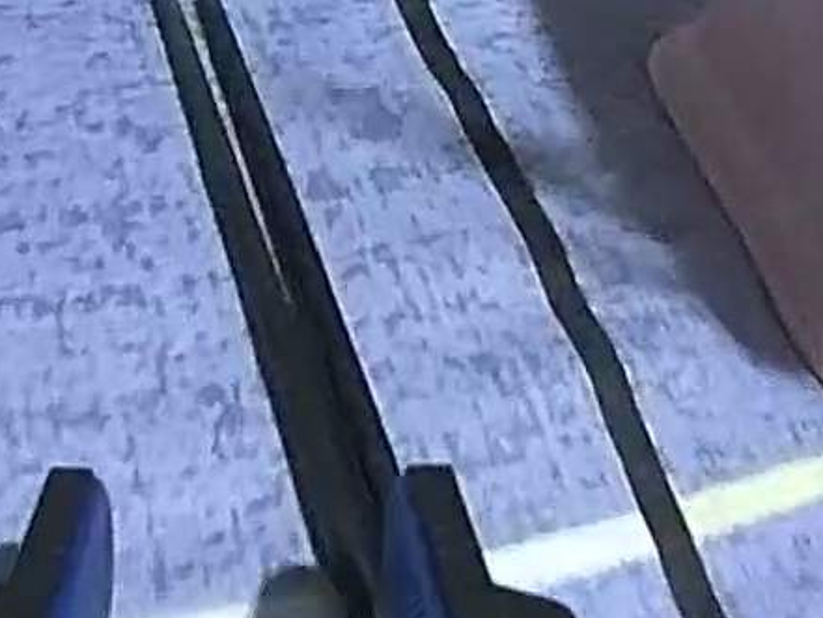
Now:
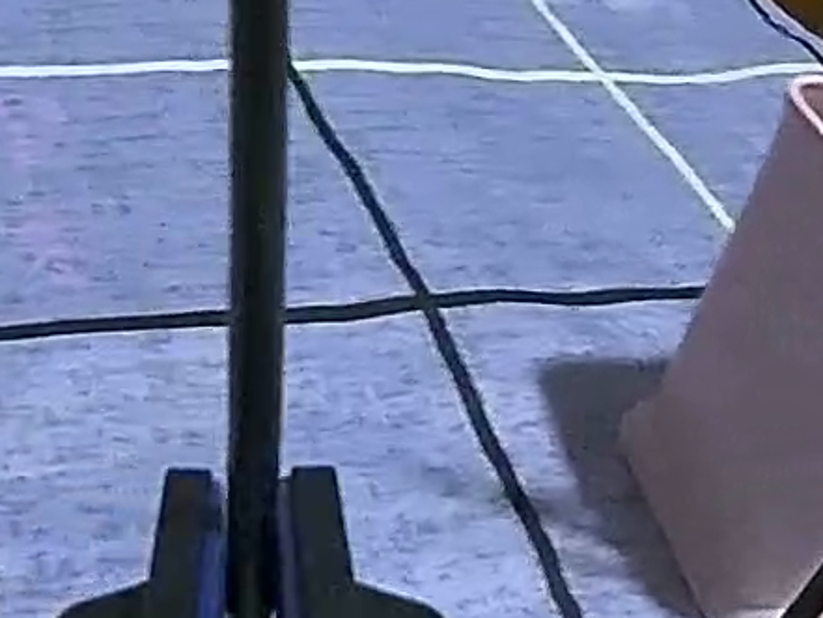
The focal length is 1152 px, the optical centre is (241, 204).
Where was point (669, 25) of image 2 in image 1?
out of view
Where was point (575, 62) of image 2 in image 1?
out of view
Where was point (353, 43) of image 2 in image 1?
out of view
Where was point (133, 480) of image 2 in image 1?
out of view
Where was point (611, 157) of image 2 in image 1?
out of view
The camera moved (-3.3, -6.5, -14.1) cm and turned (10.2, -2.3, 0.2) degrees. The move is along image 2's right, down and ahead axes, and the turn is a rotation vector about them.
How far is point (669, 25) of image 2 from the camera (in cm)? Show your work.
Same point in image 1: out of view, so can't triangulate
Estimated depth ≈ 61.0 cm
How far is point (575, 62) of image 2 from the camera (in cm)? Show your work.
Same point in image 1: out of view, so can't triangulate
Estimated depth ≈ 56.5 cm
